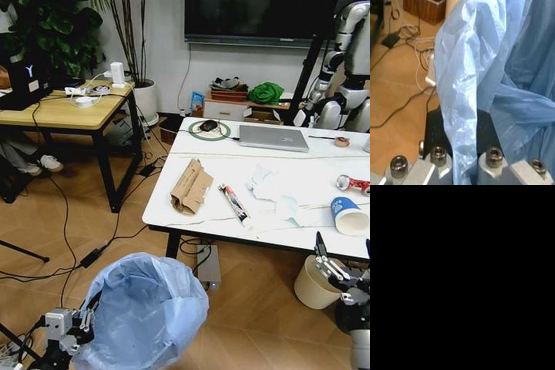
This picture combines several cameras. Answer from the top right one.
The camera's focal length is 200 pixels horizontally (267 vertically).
Q: In this picture, how far from the camera is the trash bin at <537, 75> (mm)? A rough figure will do. Use a full sentence.
A: The scene depth at the trash bin at <537, 75> is 190 millimeters.
Q: From where the camera stands, is pixel <423, 51> or pixel <492, 74> closer? Tell me briefly.
A: Depth-wise, of pixel <423, 51> and pixel <492, 74>, the nearer is pixel <492, 74>.
Q: How much further from the lens than pixel <485, 64> is pixel <538, 140> (mm)? A rough figure will do. Use a full sentence.
A: Subtracting the depth of pixel <485, 64> from that of pixel <538, 140> gives 86 millimeters.
Q: Pixel <379, 88> or pixel <375, 5>: which one is nearer the camera? Use a full sentence.
A: Checking pixel <379, 88> against pixel <375, 5>, the one with less depth is pixel <379, 88>.
Q: At what distance from the camera does pixel <413, 109> appear (mm)? A rough figure will do. Tell me briefly.
A: The range from the camera to pixel <413, 109> is 1169 millimeters.
Q: Kindly provide the distance between pixel <379, 88> and the trash bin at <537, 75>. In mm, please. A rough figure will do. Use a full sentence.
A: A straight line from pixel <379, 88> to the trash bin at <537, 75> would be 1175 millimeters long.
